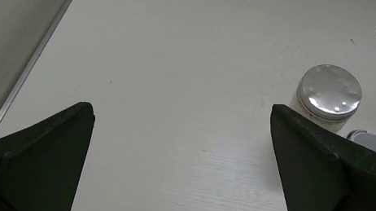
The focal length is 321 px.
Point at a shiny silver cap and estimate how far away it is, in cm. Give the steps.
Position in the image: (330, 94)
Edges: (301, 79), (357, 107)
Size in pixels = √((357 - 301)² + (107 - 79)²) = 63 px
True size ≈ 5.6 cm
Depth = focal length × true size / size in pixels = 321 × 5.6 / 63 = 28.5 cm
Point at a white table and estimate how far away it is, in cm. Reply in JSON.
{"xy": [198, 23], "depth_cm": 56.1}
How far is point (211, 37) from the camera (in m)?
0.543
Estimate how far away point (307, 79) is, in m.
0.315
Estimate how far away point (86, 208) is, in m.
0.398
